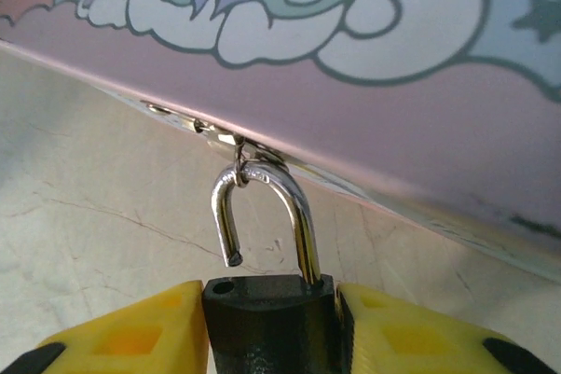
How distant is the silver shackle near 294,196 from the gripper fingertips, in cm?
3.4 cm.
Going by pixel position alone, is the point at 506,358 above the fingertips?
No.
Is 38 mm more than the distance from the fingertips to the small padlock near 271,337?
Yes.
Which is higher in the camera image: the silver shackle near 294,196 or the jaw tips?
The silver shackle near 294,196.
